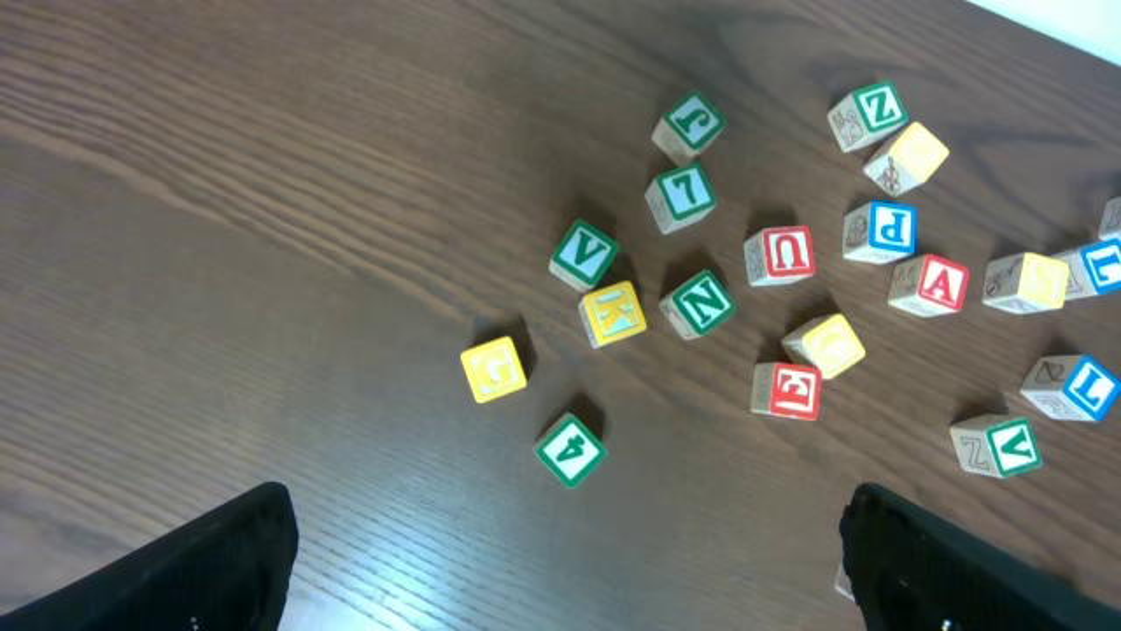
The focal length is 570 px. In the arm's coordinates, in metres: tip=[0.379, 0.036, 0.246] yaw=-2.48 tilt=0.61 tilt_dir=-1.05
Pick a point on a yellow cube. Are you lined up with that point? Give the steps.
Yellow cube: at (493, 365)
Where the gripper would land, going straight down: (521, 433)
Gap right in the picture ≈ -0.017 m
Gap up in the picture ≈ 0.039 m
Picture right, in the arm's axes = (cos(yaw), sin(yaw)) = (cos(-2.48), sin(-2.48)) = (-0.789, -0.614)
Picture up, in the arm's axes = (-sin(yaw), cos(yaw)) = (0.614, -0.789)
Move = gap right × picture right + gap up × picture up = -0.017 × (-0.789, -0.614) + 0.039 × (0.614, -0.789) = (0.037, -0.020) m
New position = tip + move = (0.379, 0.036) + (0.037, -0.020) = (0.416, 0.016) m
Length of the move = √(0.037² + (-0.020)²) = 0.042 m
Lined up (within 0.02 m)? 0.042 ≥ 0.02, so no
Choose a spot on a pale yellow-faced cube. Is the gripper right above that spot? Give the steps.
Pale yellow-faced cube: at (824, 344)
Where the gripper would land, going straight down: (521, 433)
Gap right in the picture ≈ 0.176 m
Gap up in the picture ≈ 0.054 m
Picture right, in the arm's axes = (cos(yaw), sin(yaw)) = (cos(-2.48), sin(-2.48)) = (-0.789, -0.614)
Picture up, in the arm's axes = (-sin(yaw), cos(yaw)) = (0.614, -0.789)
Move = gap right × picture right + gap up × picture up = 0.176 × (-0.789, -0.614) + 0.054 × (0.614, -0.789) = (-0.106, -0.151) m
New position = tip + move = (0.379, 0.036) + (-0.106, -0.151) = (0.273, -0.115) m
Length of the move = √((-0.106)² + (-0.151)²) = 0.184 m
Lined up (within 0.02 m)? 0.184 ≥ 0.02, so no
